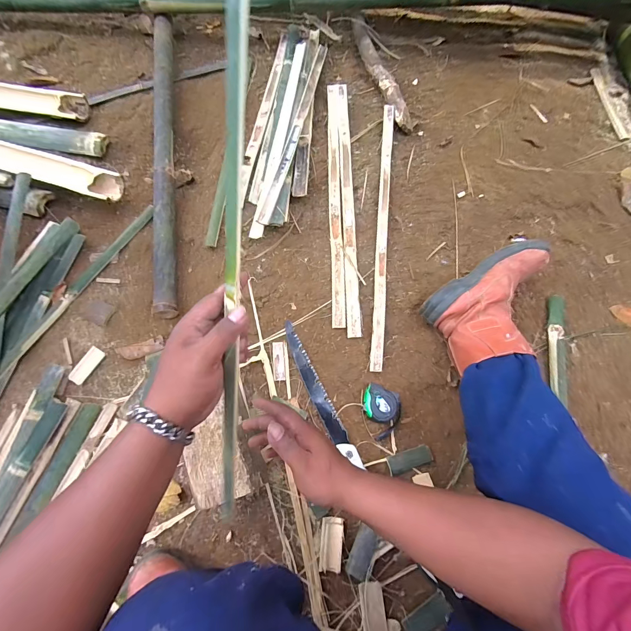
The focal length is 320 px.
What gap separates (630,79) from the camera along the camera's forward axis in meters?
1.081

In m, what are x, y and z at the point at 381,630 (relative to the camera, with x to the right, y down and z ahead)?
(0.118, 0.561, 0.564)

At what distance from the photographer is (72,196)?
877 millimetres

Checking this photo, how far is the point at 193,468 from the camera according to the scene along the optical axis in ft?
1.726

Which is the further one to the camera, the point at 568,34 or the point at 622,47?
the point at 568,34

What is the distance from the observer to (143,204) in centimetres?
87.3

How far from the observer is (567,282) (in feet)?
2.555

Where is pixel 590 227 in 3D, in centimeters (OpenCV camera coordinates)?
(72.1, -23.1, 83.1)

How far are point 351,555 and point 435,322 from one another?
48.5 cm

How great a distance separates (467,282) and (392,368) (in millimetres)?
243

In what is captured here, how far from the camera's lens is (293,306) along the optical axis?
742 mm

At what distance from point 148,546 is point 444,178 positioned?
107.7 cm

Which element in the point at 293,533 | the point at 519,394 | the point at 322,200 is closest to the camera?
the point at 519,394

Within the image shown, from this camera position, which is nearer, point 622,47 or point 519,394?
point 519,394

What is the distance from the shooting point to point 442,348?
28.12 inches

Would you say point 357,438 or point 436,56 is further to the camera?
point 436,56

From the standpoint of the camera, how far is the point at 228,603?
0.229 m

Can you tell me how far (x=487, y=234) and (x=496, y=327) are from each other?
0.312 metres

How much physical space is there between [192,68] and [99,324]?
93.2 centimetres

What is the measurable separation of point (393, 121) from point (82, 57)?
1.076 m

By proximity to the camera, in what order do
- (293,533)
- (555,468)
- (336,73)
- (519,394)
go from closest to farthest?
(555,468), (519,394), (293,533), (336,73)

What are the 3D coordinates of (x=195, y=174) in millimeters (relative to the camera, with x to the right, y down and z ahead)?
(-339, -401, 898)

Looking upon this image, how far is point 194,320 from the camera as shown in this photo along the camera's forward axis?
310 millimetres
